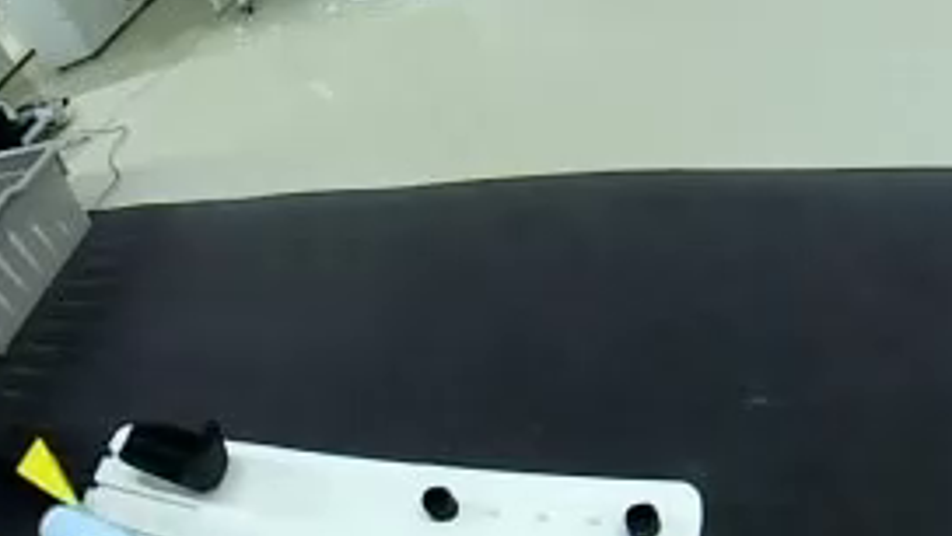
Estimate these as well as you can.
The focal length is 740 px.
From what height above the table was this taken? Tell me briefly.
It's 0.260 m up.
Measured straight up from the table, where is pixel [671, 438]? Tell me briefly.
Its height is 0.000 m.
